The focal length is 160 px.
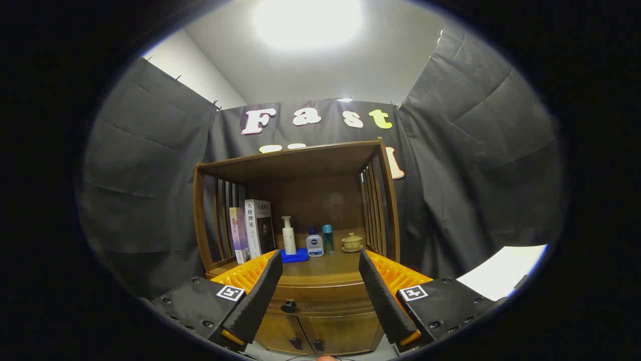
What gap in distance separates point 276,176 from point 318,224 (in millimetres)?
287

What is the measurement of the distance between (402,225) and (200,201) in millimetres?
1223

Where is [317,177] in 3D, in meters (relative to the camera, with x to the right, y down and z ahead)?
(-0.034, -0.047, 0.706)

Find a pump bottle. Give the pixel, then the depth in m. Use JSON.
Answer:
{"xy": [288, 235], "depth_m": 0.586}

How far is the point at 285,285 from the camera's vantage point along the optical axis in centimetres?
33.5

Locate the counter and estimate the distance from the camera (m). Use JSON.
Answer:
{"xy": [320, 271], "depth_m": 0.426}

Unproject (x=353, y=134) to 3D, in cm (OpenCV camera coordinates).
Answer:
(24.2, -52.5, 133.5)

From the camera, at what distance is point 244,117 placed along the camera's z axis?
1.333 m

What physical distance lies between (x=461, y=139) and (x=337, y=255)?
3.125ft

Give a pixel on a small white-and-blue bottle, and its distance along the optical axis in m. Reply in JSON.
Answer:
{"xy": [315, 244], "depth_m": 0.564}

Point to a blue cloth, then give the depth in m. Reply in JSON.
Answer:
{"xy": [295, 256], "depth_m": 0.524}

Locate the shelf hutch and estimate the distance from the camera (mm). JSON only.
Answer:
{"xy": [295, 165], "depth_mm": 516}

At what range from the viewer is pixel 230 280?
0.081 metres

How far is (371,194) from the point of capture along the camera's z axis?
20.98 inches

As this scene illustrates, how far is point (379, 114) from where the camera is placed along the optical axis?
57.78 inches

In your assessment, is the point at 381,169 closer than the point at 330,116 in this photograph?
Yes

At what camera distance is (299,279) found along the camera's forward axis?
0.379 m

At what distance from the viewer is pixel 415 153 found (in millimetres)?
1114

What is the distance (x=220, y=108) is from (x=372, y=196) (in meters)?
1.990

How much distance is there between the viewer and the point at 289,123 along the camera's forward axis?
136.7 cm

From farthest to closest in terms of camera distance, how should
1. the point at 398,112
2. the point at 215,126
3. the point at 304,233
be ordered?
the point at 398,112, the point at 215,126, the point at 304,233

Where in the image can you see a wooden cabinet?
(320, 321)

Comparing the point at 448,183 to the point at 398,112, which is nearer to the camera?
the point at 448,183
